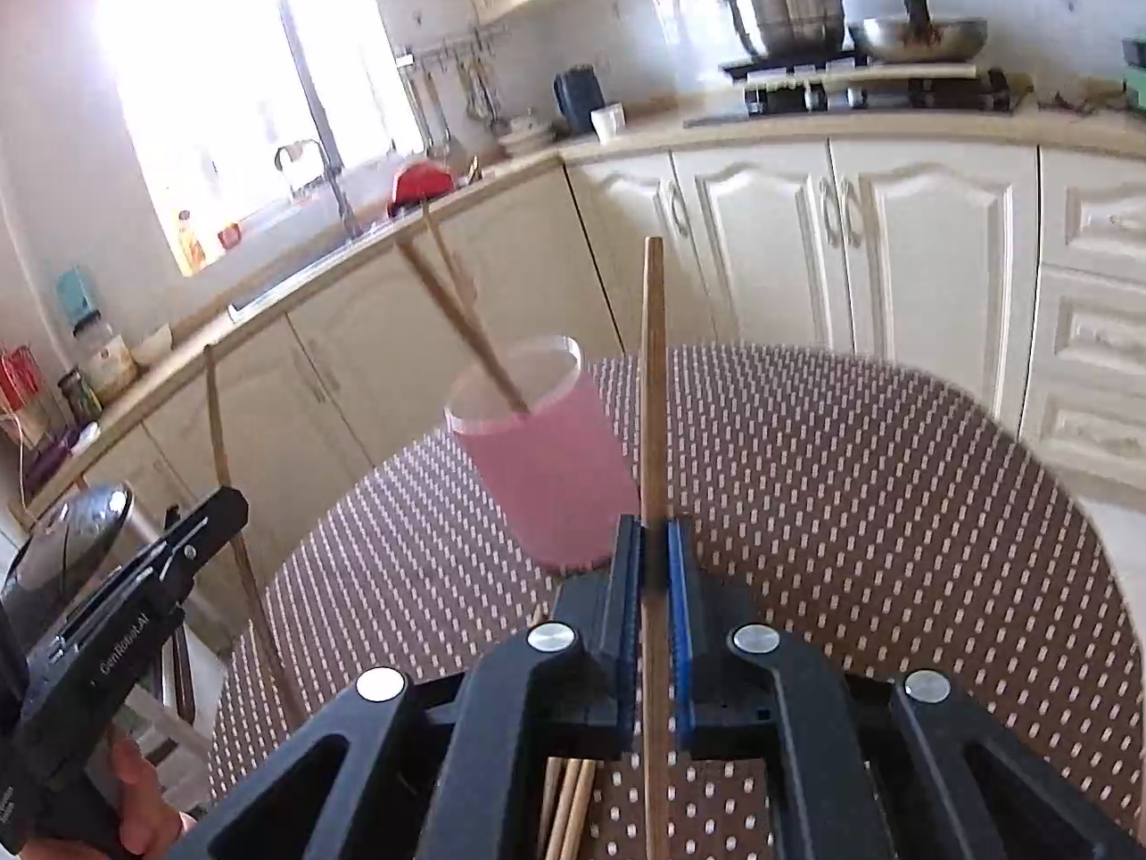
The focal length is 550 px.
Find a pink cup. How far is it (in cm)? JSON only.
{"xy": [553, 466], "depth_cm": 27.7}
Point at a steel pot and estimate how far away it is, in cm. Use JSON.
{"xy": [786, 3], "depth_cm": 99.8}
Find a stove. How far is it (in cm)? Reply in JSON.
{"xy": [845, 83], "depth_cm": 100.1}
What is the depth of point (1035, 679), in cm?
17.6
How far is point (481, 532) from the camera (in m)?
0.361
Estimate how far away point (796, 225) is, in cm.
111.5
